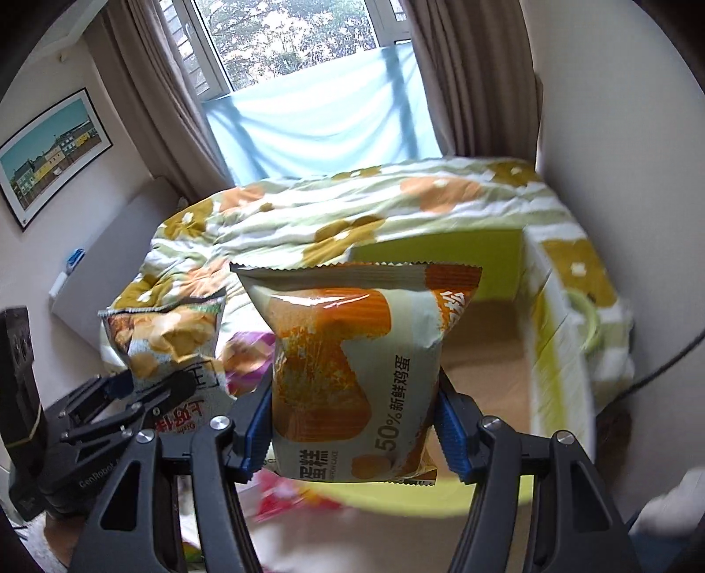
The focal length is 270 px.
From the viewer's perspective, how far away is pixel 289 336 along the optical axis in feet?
0.27

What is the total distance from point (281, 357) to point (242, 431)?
0.03 metres

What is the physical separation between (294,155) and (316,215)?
2.318 feet

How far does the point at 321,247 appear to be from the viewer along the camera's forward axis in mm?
889

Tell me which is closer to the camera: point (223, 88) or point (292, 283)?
point (292, 283)

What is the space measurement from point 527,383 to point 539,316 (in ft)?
0.29

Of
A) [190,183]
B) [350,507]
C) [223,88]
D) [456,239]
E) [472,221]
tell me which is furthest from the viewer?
[190,183]

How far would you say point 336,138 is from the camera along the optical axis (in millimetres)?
1324

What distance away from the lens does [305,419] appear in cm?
8.4

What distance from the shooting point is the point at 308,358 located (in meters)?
0.08

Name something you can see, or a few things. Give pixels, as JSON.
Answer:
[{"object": "open green cardboard box", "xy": [441, 256]}]

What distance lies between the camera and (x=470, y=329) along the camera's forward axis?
36.6cm

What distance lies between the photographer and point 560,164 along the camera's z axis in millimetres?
836

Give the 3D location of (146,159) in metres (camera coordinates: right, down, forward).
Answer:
(-1.317, -0.909, 1.181)

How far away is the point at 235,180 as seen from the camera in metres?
1.56

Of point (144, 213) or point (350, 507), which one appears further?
point (144, 213)

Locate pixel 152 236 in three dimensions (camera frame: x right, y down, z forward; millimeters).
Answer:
(-1125, -368, 1192)

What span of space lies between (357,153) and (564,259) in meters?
1.21
